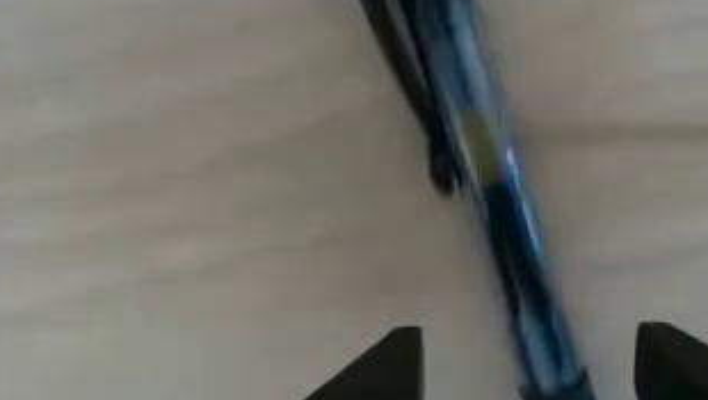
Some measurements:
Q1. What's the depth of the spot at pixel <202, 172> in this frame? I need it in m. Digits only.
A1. 0.118

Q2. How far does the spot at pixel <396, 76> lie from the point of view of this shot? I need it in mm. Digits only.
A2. 111

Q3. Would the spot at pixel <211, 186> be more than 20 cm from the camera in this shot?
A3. No.

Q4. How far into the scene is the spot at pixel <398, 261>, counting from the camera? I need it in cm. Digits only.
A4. 12.0

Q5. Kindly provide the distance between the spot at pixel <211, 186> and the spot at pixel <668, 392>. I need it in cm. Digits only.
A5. 7.3

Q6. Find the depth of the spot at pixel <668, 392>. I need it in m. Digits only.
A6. 0.088

